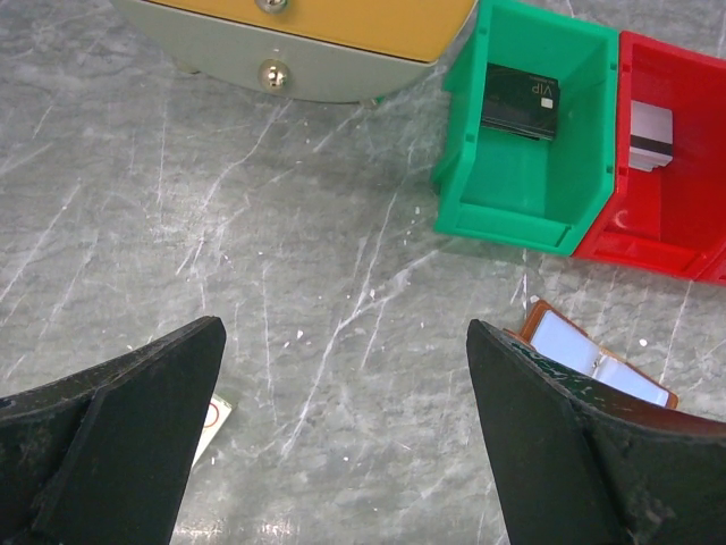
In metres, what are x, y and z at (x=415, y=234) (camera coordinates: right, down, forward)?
(0.046, -0.035, 0.381)

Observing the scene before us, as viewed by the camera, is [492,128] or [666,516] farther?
[492,128]

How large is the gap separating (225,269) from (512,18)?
0.301 meters

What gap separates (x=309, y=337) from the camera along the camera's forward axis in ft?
1.156

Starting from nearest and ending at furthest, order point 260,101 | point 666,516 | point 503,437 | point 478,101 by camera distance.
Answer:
point 666,516 < point 503,437 < point 478,101 < point 260,101

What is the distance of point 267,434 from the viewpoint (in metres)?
0.336

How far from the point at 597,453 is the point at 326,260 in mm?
300

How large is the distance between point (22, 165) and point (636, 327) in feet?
1.750

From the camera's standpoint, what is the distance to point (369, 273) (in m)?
0.369

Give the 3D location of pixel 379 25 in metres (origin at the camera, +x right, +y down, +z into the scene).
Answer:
(0.011, -0.154, 0.272)

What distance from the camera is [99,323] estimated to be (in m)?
0.329

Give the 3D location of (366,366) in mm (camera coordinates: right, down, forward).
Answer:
(4, 73, 356)

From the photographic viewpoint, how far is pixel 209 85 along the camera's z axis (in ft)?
1.224

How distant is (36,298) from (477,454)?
0.359 meters

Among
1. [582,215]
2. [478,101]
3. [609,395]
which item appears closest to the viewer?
[609,395]

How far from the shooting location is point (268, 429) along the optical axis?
336 mm

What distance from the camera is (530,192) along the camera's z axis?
40.4cm

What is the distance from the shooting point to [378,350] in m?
0.360

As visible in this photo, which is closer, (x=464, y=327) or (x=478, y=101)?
(x=478, y=101)

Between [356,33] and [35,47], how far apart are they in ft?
0.893

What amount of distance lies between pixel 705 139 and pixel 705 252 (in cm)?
10.5

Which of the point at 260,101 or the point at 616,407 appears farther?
the point at 260,101

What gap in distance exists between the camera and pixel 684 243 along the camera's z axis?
39.0cm
